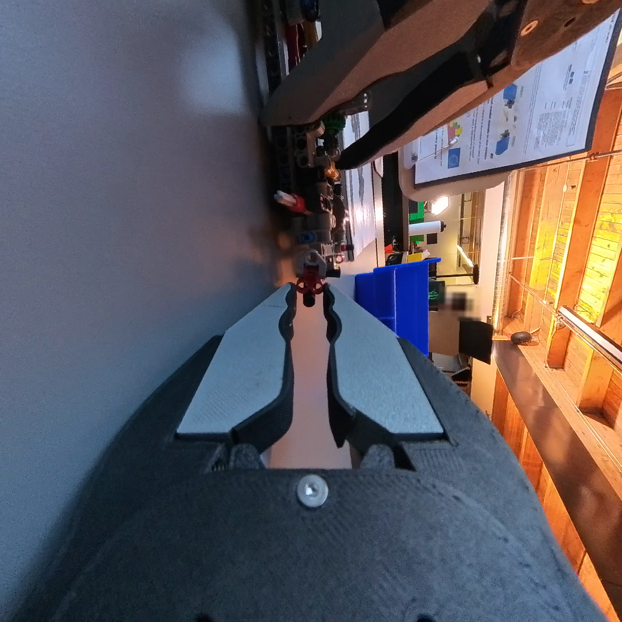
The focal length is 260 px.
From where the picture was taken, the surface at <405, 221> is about 5 ft away.
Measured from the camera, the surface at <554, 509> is 15 ft away.
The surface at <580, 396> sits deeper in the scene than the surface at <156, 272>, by 14 ft.
